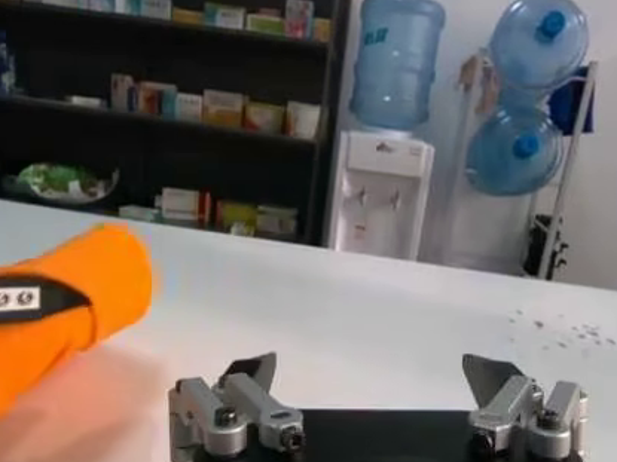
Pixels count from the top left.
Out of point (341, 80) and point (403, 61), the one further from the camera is point (341, 80).
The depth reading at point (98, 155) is 2.02m.
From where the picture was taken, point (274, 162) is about 1.90m away.
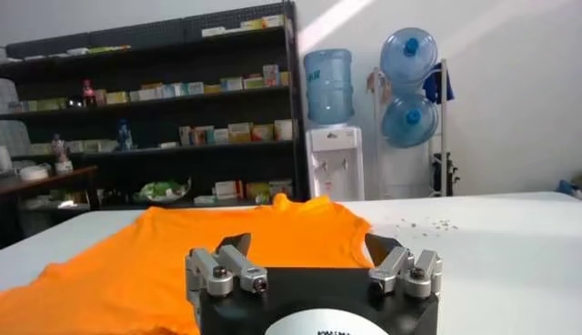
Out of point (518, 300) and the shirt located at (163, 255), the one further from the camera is the shirt located at (163, 255).
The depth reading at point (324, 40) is 1.85m.
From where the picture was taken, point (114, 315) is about 0.39m away.
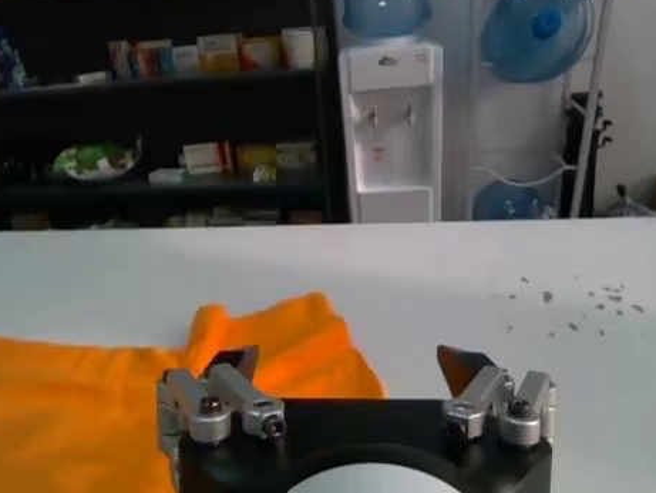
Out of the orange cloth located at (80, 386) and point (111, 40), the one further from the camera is point (111, 40).
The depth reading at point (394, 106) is 1.40m.
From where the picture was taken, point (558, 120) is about 1.66m away.
